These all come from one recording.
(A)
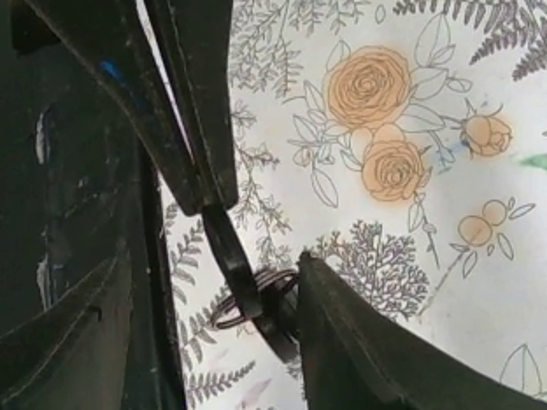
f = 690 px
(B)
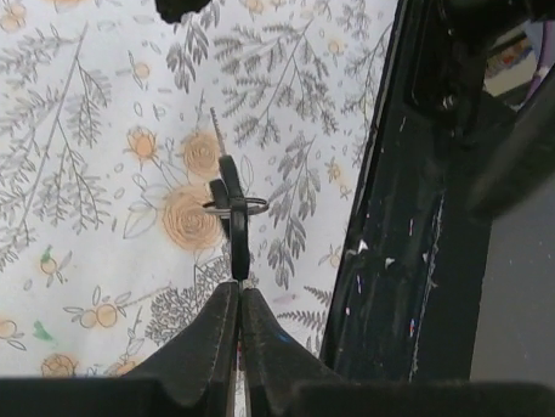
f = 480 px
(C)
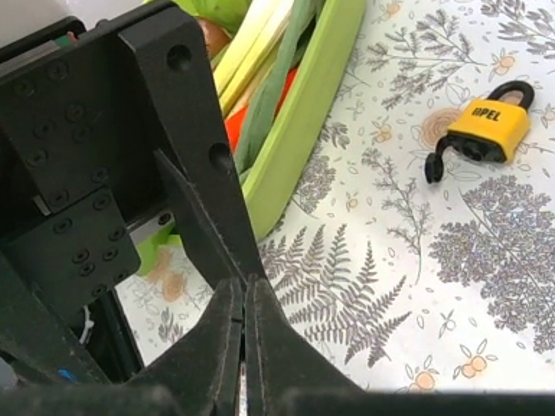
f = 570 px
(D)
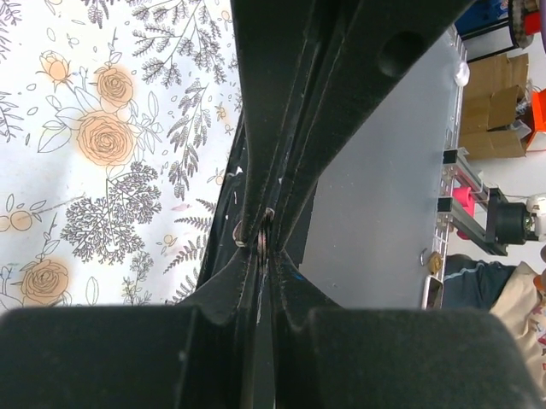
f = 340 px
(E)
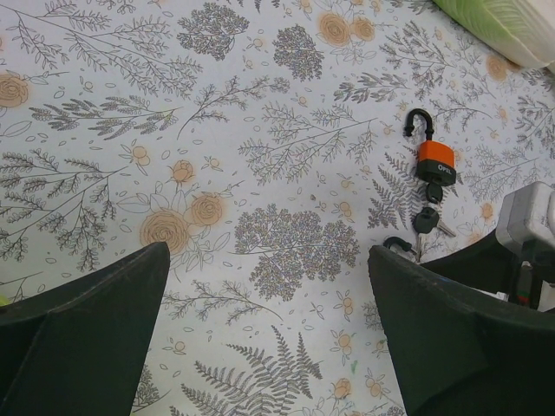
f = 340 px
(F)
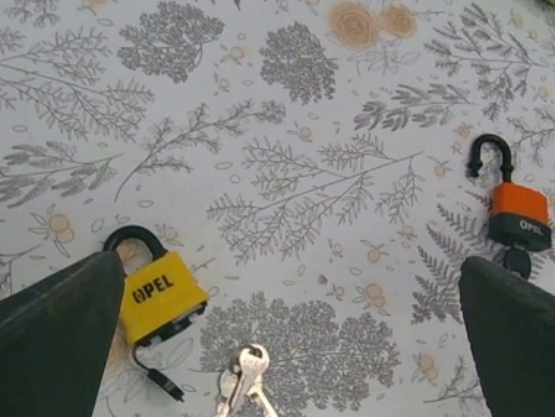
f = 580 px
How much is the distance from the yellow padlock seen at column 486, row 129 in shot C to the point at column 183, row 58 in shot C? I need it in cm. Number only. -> 30.0
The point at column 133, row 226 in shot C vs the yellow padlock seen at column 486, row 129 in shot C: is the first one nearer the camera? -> yes
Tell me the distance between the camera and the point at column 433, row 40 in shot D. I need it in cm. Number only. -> 6.4
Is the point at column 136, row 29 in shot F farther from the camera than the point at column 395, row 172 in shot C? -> no
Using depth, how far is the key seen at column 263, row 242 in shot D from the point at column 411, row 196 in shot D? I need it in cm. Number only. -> 54.5
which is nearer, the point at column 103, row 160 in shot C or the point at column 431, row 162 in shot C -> point at column 103, row 160 in shot C
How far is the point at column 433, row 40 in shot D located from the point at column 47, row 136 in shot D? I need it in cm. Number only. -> 23.7
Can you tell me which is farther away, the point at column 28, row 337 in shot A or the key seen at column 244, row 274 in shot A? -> key seen at column 244, row 274 in shot A
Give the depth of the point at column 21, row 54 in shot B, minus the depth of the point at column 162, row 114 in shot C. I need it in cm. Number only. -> 10.8
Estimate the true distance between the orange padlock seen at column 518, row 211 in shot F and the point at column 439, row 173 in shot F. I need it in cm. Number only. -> 6.2
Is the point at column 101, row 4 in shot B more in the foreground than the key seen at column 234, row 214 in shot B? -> no
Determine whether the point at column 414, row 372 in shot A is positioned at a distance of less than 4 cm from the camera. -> no
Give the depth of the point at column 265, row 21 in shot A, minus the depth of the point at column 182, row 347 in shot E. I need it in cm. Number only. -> 6.6
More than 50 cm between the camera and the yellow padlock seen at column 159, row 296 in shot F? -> no
